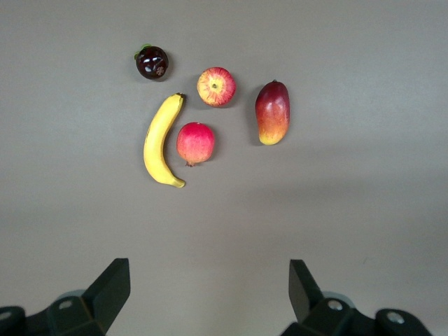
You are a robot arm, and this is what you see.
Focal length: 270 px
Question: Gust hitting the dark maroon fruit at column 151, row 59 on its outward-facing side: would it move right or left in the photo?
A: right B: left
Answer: A

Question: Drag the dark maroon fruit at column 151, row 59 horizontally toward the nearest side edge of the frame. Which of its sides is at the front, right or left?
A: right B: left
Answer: B

